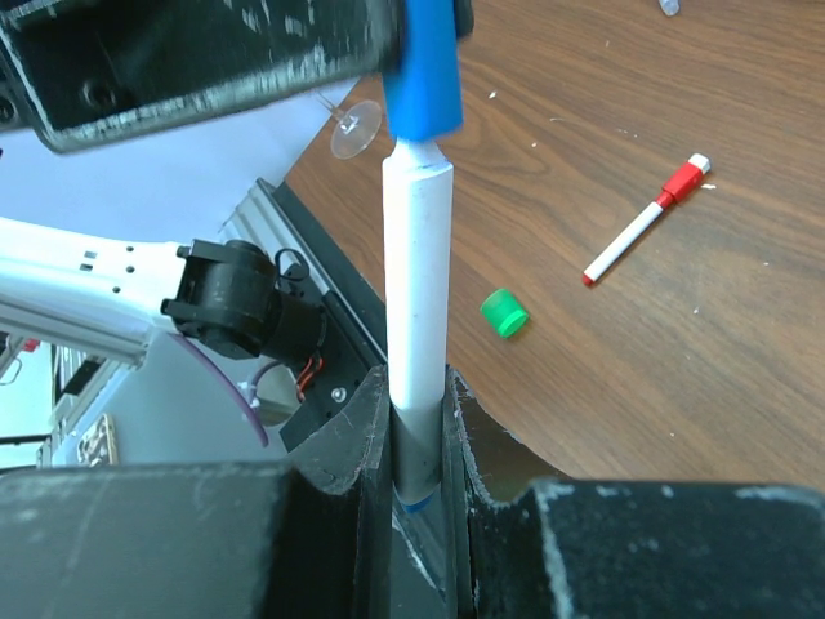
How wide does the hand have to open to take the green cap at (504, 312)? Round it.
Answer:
4 cm.
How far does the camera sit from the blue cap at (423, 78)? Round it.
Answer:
8 cm.
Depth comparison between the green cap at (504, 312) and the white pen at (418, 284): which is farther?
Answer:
The green cap.
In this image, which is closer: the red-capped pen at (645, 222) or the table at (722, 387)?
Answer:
The table.
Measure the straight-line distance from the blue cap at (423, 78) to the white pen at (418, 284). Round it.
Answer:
4 cm.
